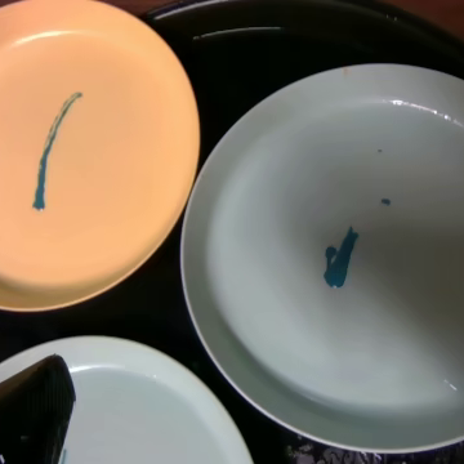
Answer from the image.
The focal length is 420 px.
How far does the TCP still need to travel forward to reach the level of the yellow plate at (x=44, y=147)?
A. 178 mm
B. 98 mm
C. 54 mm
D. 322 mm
A. 178 mm
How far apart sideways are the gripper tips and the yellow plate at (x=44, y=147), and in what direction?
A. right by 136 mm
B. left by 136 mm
B. left by 136 mm
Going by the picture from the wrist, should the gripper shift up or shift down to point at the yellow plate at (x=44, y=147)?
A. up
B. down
A. up
